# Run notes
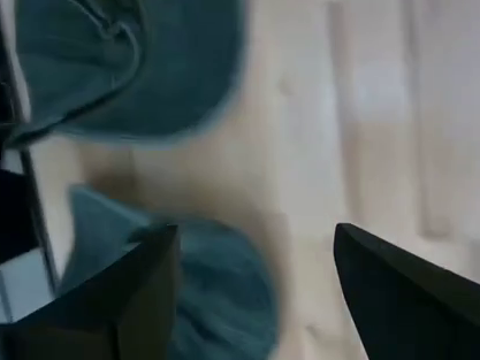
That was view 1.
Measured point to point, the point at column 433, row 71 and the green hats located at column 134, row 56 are 21 centimetres apart.
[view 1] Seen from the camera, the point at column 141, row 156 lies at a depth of 33 centimetres.
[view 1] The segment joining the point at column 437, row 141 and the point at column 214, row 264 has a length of 17 centimetres.
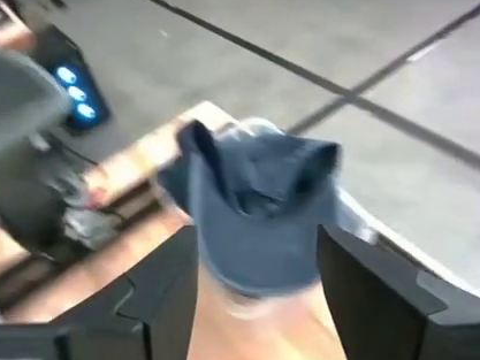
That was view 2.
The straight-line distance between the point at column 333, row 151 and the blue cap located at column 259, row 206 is 11 centimetres.
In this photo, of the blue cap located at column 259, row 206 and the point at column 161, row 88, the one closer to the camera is the blue cap located at column 259, row 206.
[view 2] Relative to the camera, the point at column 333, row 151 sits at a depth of 44 centimetres.
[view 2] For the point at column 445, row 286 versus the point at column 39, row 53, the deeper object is the point at column 39, row 53.
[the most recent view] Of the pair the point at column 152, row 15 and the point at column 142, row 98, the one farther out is the point at column 152, row 15.
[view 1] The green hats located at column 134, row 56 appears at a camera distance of 29 centimetres.
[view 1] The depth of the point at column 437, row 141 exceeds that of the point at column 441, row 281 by 15 centimetres.
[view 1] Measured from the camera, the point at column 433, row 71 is 22 centimetres away.
